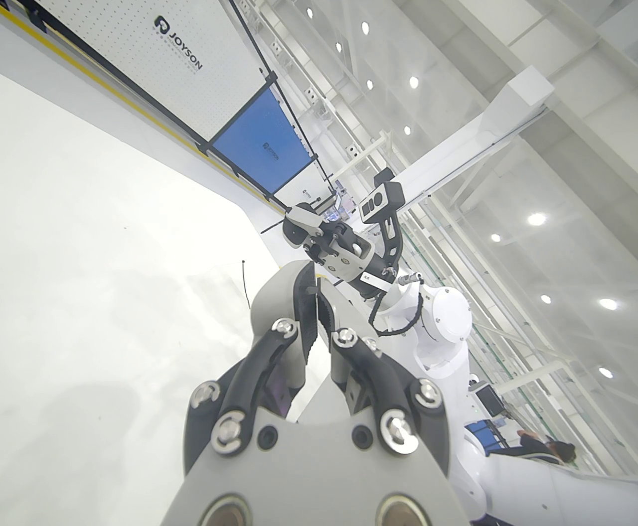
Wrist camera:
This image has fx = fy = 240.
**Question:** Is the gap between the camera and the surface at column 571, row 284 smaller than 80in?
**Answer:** No.

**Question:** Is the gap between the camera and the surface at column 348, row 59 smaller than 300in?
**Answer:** Yes.

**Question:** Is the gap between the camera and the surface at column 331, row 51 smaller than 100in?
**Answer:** No.

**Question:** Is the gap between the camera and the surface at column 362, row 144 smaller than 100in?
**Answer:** No.

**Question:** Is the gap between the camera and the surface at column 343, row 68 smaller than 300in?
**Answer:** Yes.

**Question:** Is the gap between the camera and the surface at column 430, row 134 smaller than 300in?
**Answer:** Yes.

